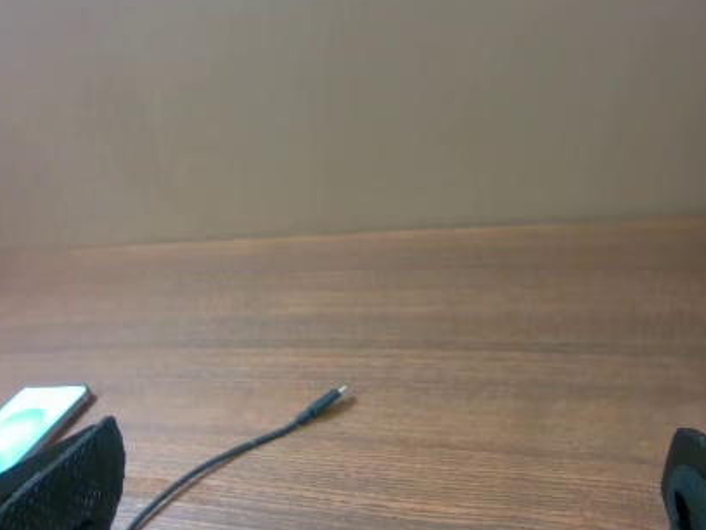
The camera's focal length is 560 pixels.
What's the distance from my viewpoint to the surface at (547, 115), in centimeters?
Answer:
The depth is 54.5 centimeters.
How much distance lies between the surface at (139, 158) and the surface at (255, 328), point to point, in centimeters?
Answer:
That's roughly 32.2 centimeters.
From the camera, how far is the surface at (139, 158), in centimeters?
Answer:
Looks like 70.9 centimeters.
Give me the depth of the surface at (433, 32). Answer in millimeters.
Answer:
Looks like 539 millimeters.
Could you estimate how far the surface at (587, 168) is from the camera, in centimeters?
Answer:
It's about 55.7 centimeters away.
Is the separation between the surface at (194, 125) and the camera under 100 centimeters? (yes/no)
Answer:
yes
